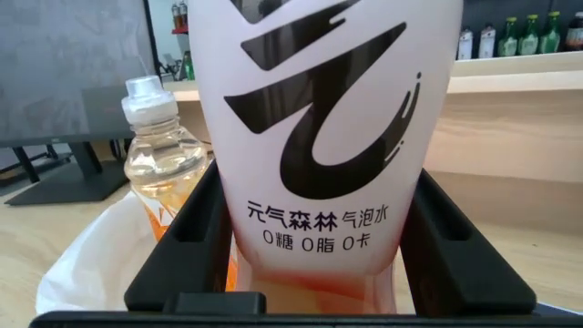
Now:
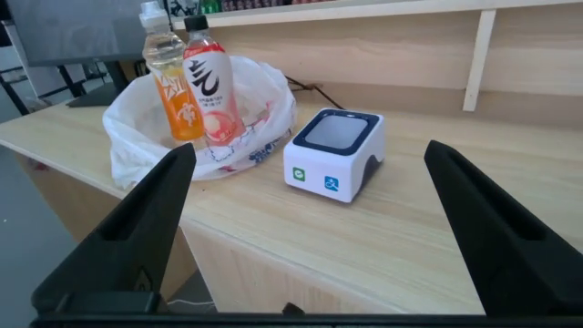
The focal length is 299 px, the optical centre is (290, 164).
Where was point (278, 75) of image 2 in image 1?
hidden
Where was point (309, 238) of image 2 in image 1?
out of view
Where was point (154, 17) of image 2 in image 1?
[150, 106]
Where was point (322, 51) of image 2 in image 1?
hidden
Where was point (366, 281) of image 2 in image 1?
out of view
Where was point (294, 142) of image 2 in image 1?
out of view
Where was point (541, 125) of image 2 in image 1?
out of view
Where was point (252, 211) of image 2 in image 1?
out of view
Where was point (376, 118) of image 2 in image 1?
out of view
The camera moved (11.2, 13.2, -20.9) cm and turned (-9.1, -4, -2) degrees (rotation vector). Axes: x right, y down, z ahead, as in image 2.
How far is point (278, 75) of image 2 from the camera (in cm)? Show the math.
In image 1: hidden, so can't triangulate
Depth: about 56.5 cm
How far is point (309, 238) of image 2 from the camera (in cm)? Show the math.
In image 1: out of view, so can't triangulate
Depth: about 32.9 cm
